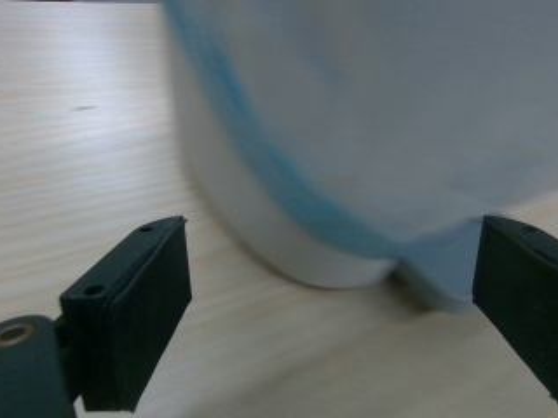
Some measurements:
Q1. Which is closest to the camera between the point at [365, 382] and the point at [112, 136]?
A1. the point at [365, 382]

Q2. farther from camera: the point at [276, 377] or the point at [265, 262]?
A2. the point at [265, 262]

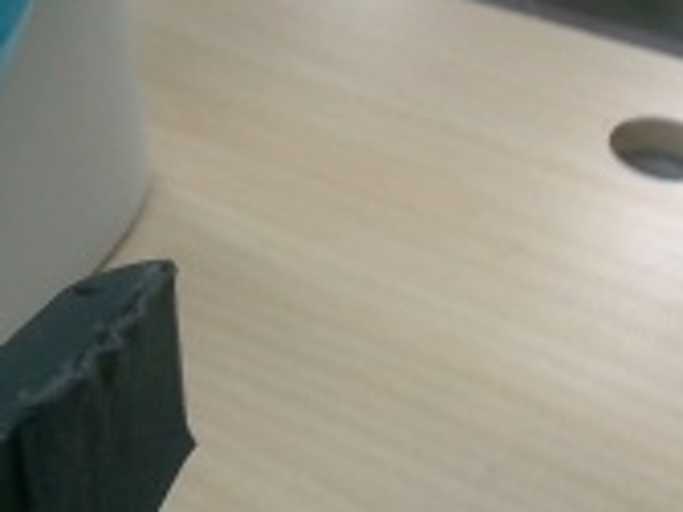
Q3. Which is closest to the camera between the point at [343, 314] and the point at [506, 115]?
A3. the point at [343, 314]

Q4. farther from camera: the point at [201, 371] or the point at [636, 14]?
A4. the point at [636, 14]

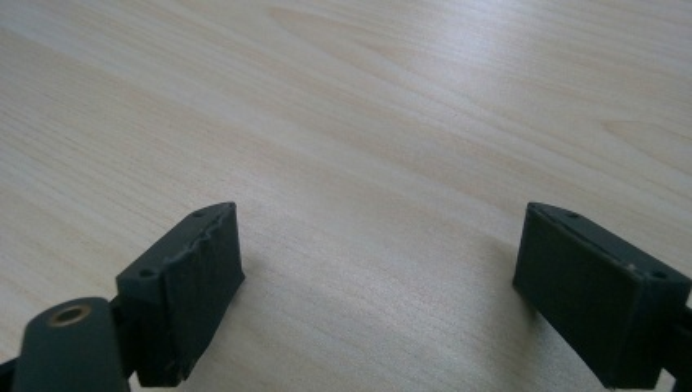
Q5. Which is closest to the camera between the point at [260, 281] and the point at [212, 113]?
A5. the point at [260, 281]

Q6. farther from camera: the point at [552, 240] or the point at [462, 307]?
A6. the point at [462, 307]

